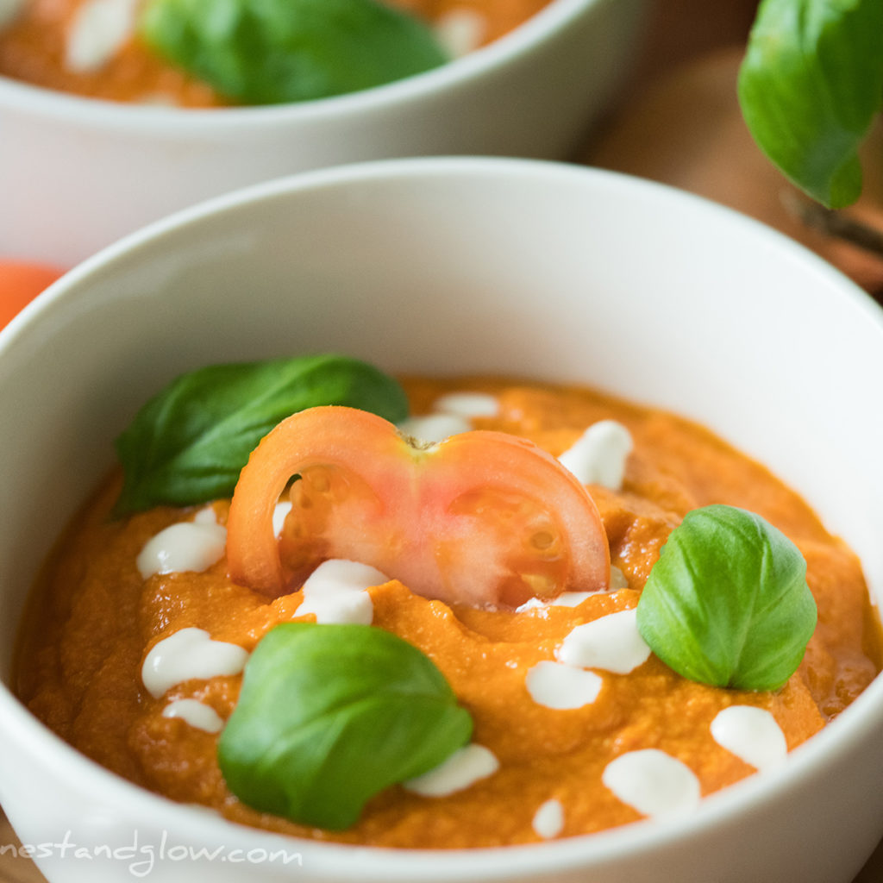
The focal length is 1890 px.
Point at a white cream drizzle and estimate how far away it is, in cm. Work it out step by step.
Position in the image: (189, 660)
Edges: (141, 669), (247, 651)
Size in pixels = sqrt((247 - 141)**2 + (669 - 651)**2) = 108 px
Physical size ~ 1.4 cm
Distance = focal length * physical size / size in pixels = 1890 * 1.4 / 108 = 24.5 cm
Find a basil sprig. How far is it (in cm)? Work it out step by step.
Position in the image: (234, 421)
Edges: (123, 469), (375, 368)
Size in pixels = sqrt((375 - 123)**2 + (469 - 368)**2) = 271 px
Physical size ~ 4.0 cm
Distance = focal length * physical size / size in pixels = 1890 * 4.0 / 271 = 27.9 cm
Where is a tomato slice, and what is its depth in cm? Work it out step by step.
Position in the image: (415, 511)
Edges: (234, 492), (605, 538)
Size in pixels = sqrt((605 - 234)**2 + (538 - 492)**2) = 374 px
Physical size ~ 5.1 cm
Distance = focal length * physical size / size in pixels = 1890 * 5.1 / 374 = 25.8 cm
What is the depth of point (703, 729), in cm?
24.3
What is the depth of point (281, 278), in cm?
30.3
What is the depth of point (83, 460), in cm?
28.6
